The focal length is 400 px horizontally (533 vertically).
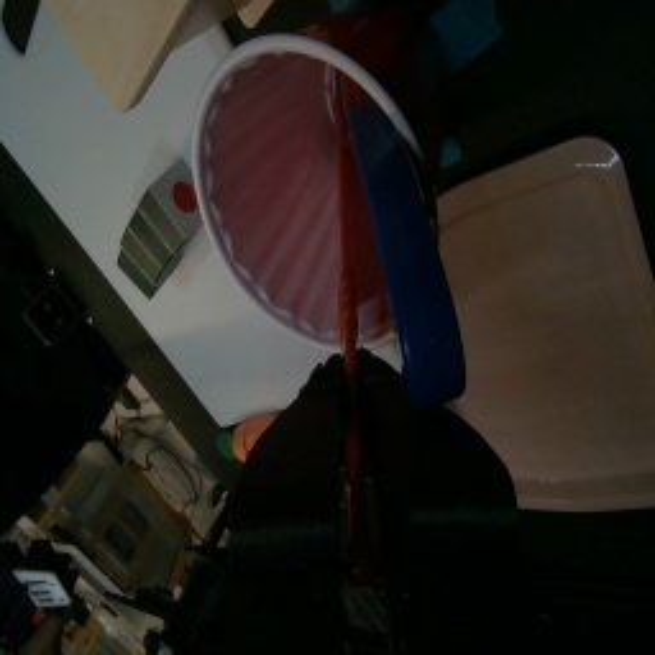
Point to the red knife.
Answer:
[346,257]

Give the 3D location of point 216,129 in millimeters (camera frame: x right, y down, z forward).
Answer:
(-46, -61, 162)

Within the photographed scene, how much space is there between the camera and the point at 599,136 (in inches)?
7.53

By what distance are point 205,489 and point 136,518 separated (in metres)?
0.747

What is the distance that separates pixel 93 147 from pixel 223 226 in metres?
0.234

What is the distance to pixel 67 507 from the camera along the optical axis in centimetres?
251.3

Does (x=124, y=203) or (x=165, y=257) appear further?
(x=124, y=203)

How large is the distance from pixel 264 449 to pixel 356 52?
0.103m

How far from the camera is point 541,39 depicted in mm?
182

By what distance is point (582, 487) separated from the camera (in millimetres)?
301

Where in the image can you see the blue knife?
(410, 257)

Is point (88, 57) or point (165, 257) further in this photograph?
point (165, 257)

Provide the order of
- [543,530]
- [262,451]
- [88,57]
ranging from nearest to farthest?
1. [262,451]
2. [88,57]
3. [543,530]

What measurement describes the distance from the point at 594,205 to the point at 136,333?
459 mm

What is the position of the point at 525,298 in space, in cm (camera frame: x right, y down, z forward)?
(12.2, -1.4, 24.8)

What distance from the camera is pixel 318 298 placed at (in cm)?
20.1

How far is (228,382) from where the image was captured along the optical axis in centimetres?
44.1

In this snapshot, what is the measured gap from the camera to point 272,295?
0.645 feet

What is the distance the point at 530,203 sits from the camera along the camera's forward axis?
218 mm

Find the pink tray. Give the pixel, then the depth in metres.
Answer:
[551,282], 0.236 metres
